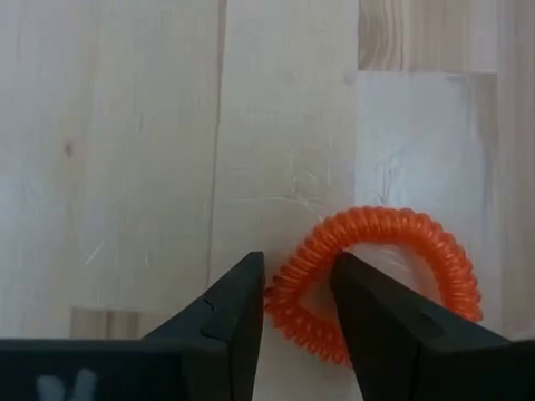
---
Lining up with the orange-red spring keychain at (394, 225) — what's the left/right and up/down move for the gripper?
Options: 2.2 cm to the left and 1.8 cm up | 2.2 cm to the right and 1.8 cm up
2.2 cm to the right and 1.8 cm up
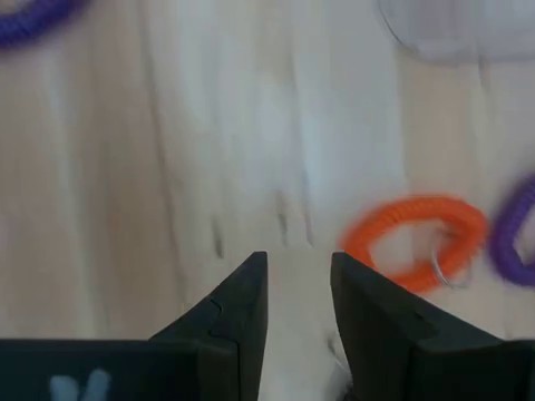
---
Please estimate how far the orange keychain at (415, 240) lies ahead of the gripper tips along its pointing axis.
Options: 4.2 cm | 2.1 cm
4.2 cm
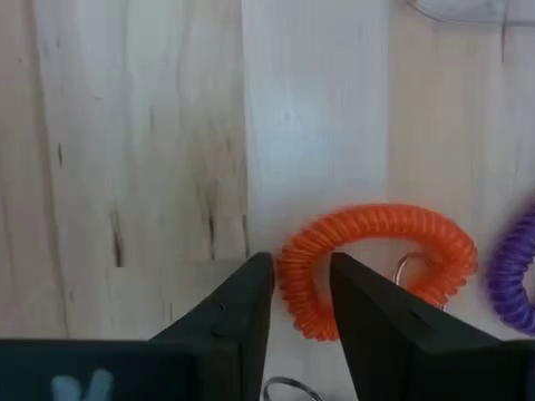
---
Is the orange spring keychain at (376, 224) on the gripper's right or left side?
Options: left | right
right
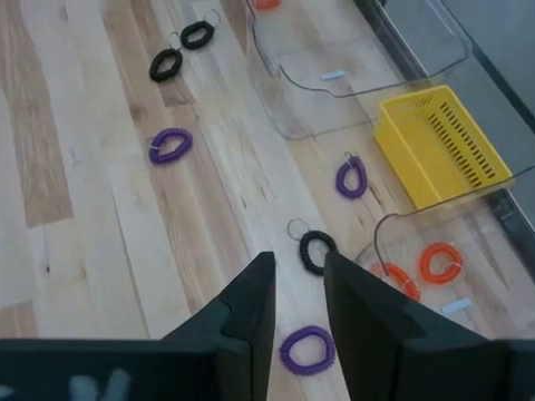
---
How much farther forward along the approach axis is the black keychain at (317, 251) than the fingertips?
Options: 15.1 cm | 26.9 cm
26.9 cm
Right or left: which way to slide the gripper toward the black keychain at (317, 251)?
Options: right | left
right
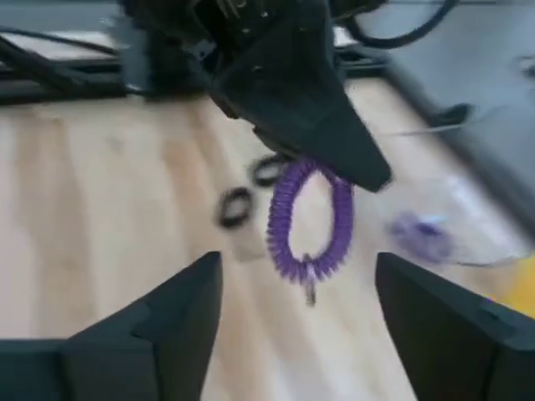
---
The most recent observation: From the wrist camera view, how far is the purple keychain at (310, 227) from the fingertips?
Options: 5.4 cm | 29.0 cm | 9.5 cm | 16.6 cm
29.0 cm
